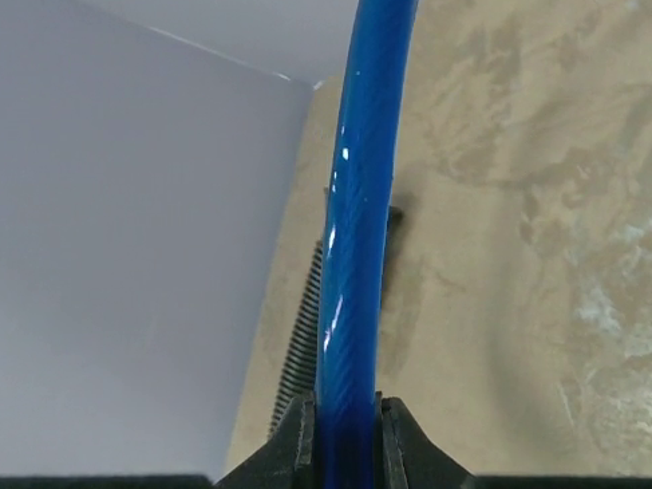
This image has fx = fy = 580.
1. Judge whether pixel (645,135) lies more than 16 cm away from the camera. Reply YES or NO.
YES
2. How far from the camera would you say pixel (147,38) is? Round it. Reply in plain English.
Around 72 cm.
3. depth of pixel (56,94) relative to pixel (627,444), how much more
Round it. Reply in plain English.
Looks like 50 cm.
4. How much farther from the camera is pixel (118,172) than pixel (639,484)? Round it. Reply in plain English.
Roughly 67 cm farther from the camera.
5. What's the camera depth reading for pixel (529,22)? Round it. Reply in plain English.
Maybe 32 cm.
